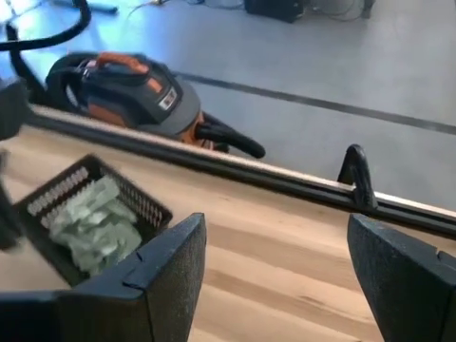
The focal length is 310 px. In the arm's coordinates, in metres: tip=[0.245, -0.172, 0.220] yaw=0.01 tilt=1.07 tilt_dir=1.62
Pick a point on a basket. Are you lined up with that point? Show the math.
Basket: pixel (39, 207)
Where the gripper would land if it went straight down: below the image
Error right in the image ≈ -0.276 m
Error up in the image ≈ 0.142 m
Image right, in the arm's axes = (cos(yaw), sin(yaw)) = (cos(0.01), sin(0.01)) = (1.000, 0.010)
Image up, in the arm's axes = (-sin(yaw), cos(yaw)) = (-0.010, 1.000)
Move = error right * image right + error up * image up = -0.276 * (1.000, 0.010) + 0.142 * (-0.010, 1.000) = (-0.277, 0.139) m
Target = tip + move = (0.245, -0.172) + (-0.277, 0.139) = (-0.032, -0.033) m
Length of the move = sqrt((-0.277)^2 + 0.139^2) = 0.310 m
Lined up (within 0.02 m)? 0.310 >= 0.02, so no
